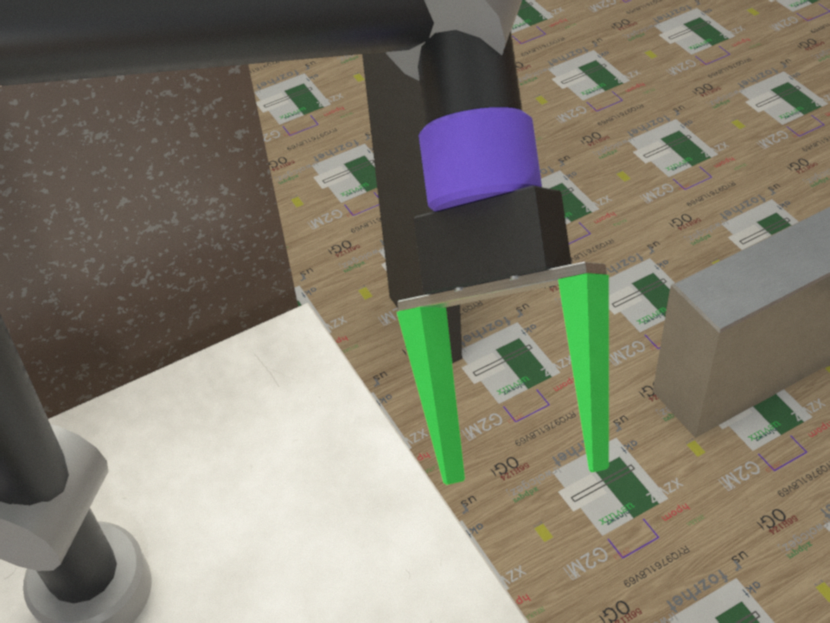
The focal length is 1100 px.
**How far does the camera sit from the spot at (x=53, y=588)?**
78.2 centimeters.

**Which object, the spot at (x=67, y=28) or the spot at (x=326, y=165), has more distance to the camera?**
The spot at (x=326, y=165).

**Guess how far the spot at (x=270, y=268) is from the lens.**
106.6 centimeters.

